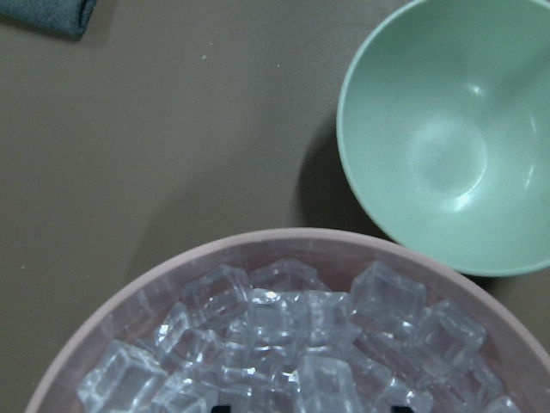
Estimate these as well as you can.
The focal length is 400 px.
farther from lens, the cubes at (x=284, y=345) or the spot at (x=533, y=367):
the cubes at (x=284, y=345)
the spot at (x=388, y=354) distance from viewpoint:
16.2 cm
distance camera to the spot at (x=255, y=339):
16.4 cm
